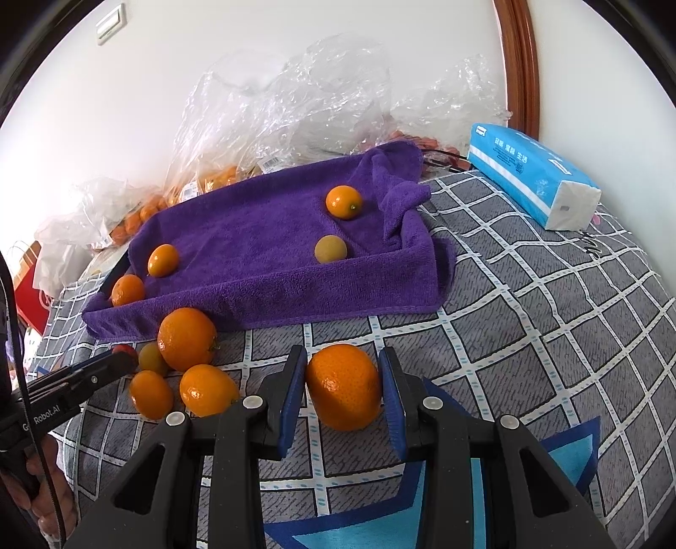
Prompt: Is it the blue tissue pack at pixel column 532, row 175 or the grey checked cloth at pixel column 527, row 317 that's farther from the camera?
A. the grey checked cloth
B. the blue tissue pack
Response: B

Prompt: Is it the orange at pixel column 344, row 387 or the point at column 258, row 444 that's farther from the camera?
A. the orange at pixel column 344, row 387
B. the point at column 258, row 444
Response: A

Prompt: Is it the point at column 318, row 251 or the point at column 348, row 471 that's farther from the camera?
A. the point at column 318, row 251
B. the point at column 348, row 471
Response: A

Prompt: Is it the point at column 262, row 281 or the point at column 425, row 117 that's farther from the camera?
A. the point at column 425, row 117
B. the point at column 262, row 281
Response: A

Prompt: Is it the point at column 176, row 189 or the point at column 350, row 487 that's farther from the camera?
A. the point at column 176, row 189
B. the point at column 350, row 487
Response: A

